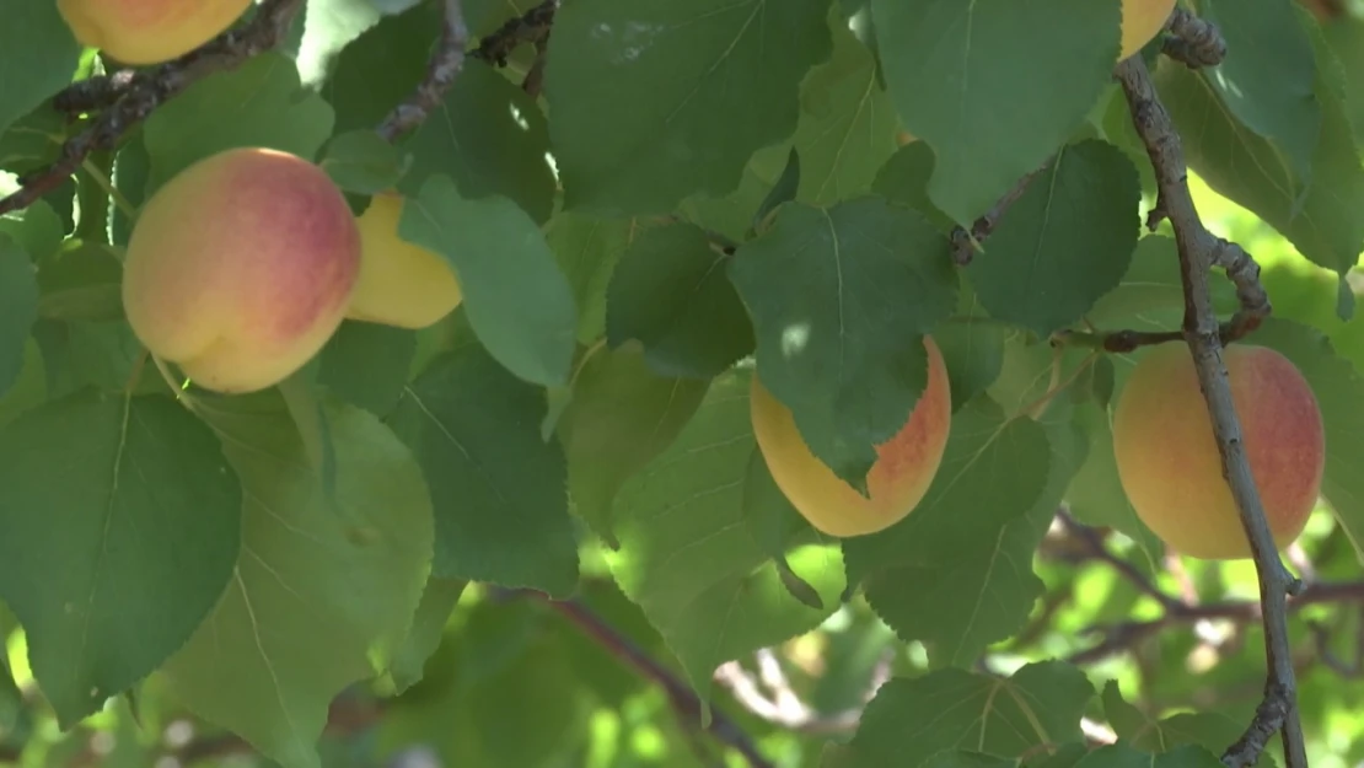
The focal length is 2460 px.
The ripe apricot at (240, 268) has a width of 40 millimetres.
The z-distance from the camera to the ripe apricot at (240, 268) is 403 millimetres.
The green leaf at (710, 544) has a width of 50 millimetres.
